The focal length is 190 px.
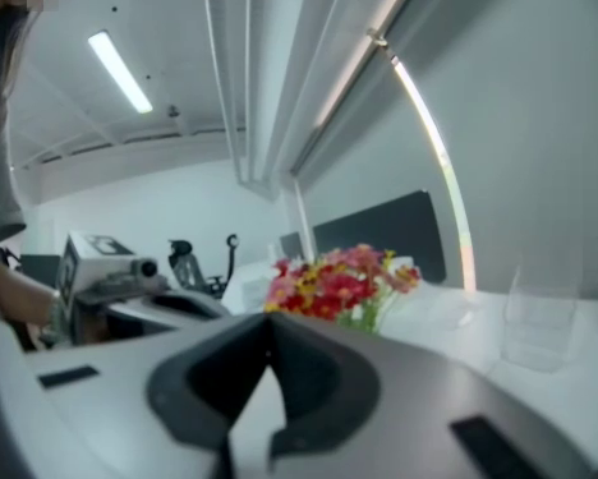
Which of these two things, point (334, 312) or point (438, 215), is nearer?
point (334, 312)

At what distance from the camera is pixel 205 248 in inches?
108.18

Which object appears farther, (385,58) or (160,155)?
(160,155)

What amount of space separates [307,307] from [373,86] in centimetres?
114.8

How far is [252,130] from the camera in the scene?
64.65 inches

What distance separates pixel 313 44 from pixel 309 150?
98.8 centimetres

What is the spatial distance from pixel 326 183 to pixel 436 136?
1062 millimetres

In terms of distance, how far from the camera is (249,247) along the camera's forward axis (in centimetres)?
293.8

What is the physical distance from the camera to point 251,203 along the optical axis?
3.07 metres

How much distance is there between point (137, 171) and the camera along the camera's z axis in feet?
8.52

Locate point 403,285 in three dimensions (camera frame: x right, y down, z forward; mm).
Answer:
(111, 49, 198)

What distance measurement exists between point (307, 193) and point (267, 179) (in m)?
1.10

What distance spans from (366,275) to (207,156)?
364.3 cm

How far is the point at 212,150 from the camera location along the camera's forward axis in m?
3.07

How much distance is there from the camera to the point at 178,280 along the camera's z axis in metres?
1.42

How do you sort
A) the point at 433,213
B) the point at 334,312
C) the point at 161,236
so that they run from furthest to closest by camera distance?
the point at 161,236 > the point at 433,213 > the point at 334,312

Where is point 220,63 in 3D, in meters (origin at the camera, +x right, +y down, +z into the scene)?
(-0.431, -1.057, 0.817)

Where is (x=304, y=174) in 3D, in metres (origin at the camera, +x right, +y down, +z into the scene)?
(0.076, -0.721, 2.076)

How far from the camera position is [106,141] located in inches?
94.81

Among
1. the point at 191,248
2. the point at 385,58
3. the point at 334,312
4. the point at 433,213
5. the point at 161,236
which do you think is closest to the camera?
the point at 334,312

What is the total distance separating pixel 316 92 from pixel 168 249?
2879 mm

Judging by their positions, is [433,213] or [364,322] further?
[433,213]

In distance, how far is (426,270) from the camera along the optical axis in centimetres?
48.6
